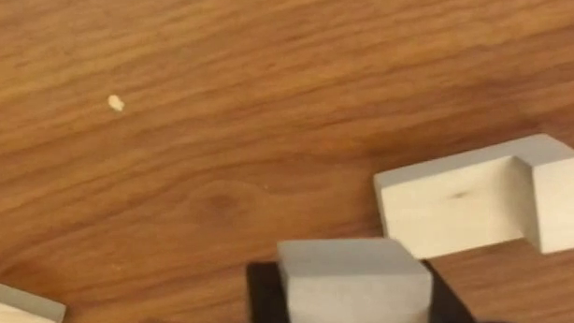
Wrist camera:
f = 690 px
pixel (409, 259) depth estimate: 161 mm
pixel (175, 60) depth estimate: 226 mm
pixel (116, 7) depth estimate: 221 mm
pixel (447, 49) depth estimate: 227 mm
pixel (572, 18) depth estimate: 226 mm
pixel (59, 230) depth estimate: 238 mm
